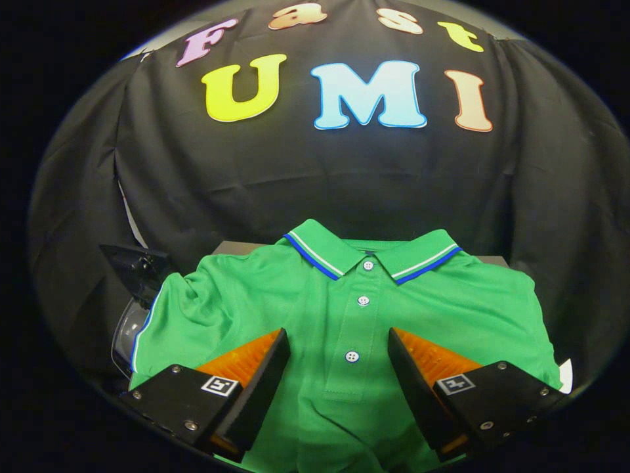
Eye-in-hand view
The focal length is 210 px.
Query: what is distance between the point at (x=370, y=190) and the point at (x=264, y=216)
Give it in cm.
Result: 38.6
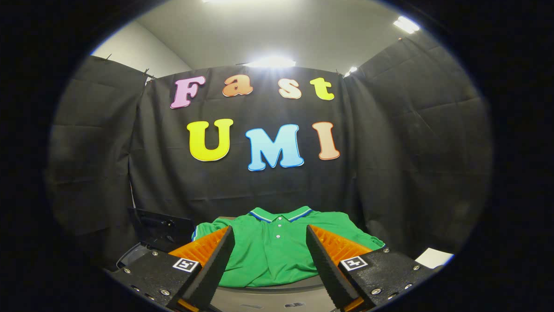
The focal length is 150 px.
Query: what is distance between the point at (x=168, y=96) and the point at (x=255, y=80)
Give it in cm.
Result: 70.6
